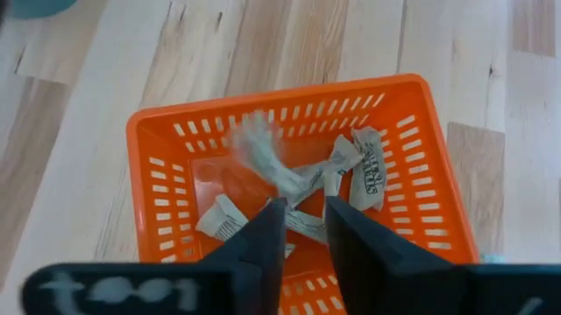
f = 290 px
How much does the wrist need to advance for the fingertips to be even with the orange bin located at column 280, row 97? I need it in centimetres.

Moving straight along its axis, the tool tip reaches the level of the orange bin located at column 280, row 97 after 4.5cm.

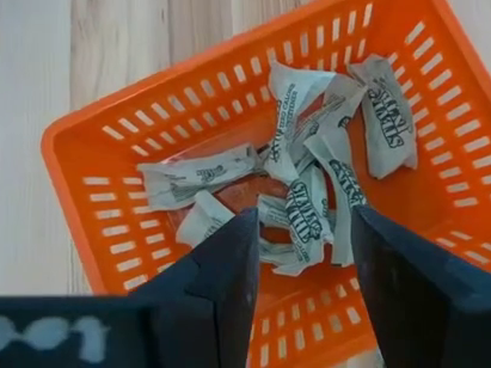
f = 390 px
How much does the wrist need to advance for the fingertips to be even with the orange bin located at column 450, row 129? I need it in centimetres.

Moving straight along its axis, the tool tip reaches the level of the orange bin located at column 450, row 129 after 5.2cm.

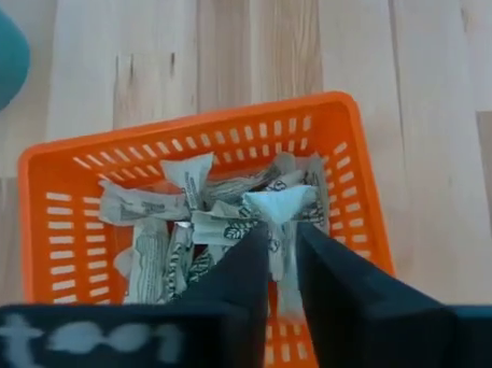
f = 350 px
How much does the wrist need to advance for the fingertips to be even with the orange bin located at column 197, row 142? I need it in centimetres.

Moving straight along its axis, the tool tip reaches the level of the orange bin located at column 197, row 142 after 6.5cm.

